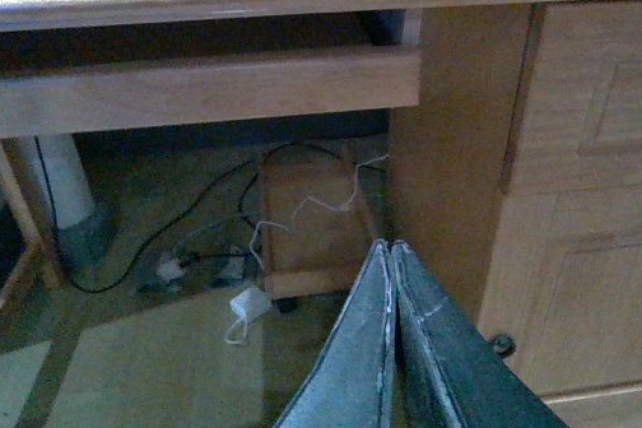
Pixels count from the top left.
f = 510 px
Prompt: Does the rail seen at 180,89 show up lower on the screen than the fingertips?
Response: No.

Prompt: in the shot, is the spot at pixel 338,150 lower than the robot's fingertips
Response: No.

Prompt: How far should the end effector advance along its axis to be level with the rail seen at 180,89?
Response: 266 mm.

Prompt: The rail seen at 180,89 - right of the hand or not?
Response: No.

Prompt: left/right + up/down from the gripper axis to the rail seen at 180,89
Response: Left 129 mm / down 80 mm.

